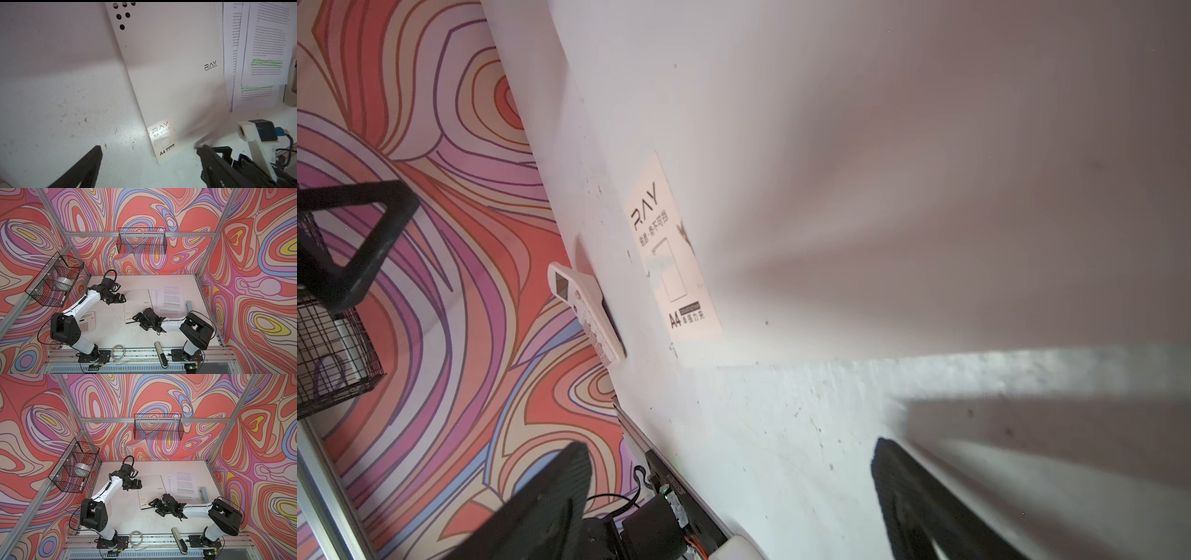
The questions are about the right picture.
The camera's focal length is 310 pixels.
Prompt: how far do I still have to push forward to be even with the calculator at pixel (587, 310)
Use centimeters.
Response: 27.5cm

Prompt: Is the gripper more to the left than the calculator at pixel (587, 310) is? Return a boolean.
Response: False

